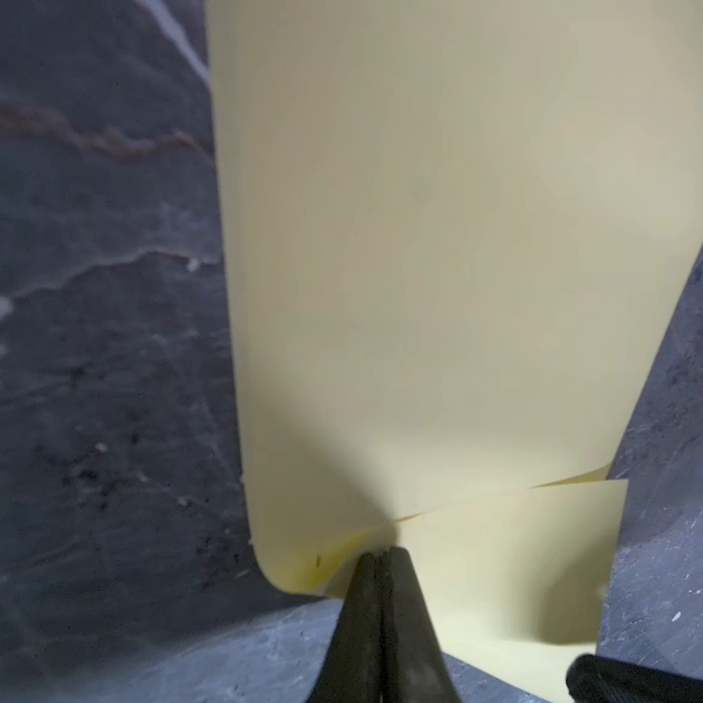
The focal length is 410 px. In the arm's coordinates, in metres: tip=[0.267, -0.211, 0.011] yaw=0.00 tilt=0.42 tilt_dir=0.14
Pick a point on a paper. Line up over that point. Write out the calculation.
Paper: pixel (463, 252)
Spot straight below the gripper: (373, 570)
Error right in the picture ~ 0.016 m
Error up in the picture ~ 0.070 m
Picture right, in the arm's axes = (cos(yaw), sin(yaw)) = (cos(0.00), sin(0.00)) = (1.000, 0.000)
Picture up, in the arm's axes = (-sin(yaw), cos(yaw)) = (0.000, 1.000)
Move = error right * picture right + error up * picture up = 0.016 * (1.000, 0.000) + 0.070 * (0.000, 1.000) = (0.016, 0.070) m
Target = tip + move = (0.267, -0.211) + (0.016, 0.070) = (0.283, -0.141) m
Distance to move = sqrt(0.016**2 + 0.070**2) = 0.072 m
Lined up before moving (within 0.02 m)? 0.072 >= 0.02, so no
